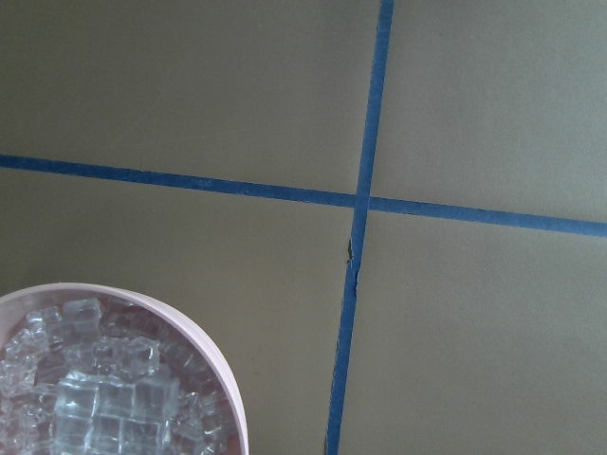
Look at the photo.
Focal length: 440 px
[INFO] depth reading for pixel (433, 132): 33.0 cm
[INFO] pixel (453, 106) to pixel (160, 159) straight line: 22.8 cm
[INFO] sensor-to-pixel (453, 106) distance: 33.0 cm
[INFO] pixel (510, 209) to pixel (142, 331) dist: 27.7 cm
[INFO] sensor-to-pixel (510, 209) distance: 32.8 cm
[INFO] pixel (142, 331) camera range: 29.3 cm
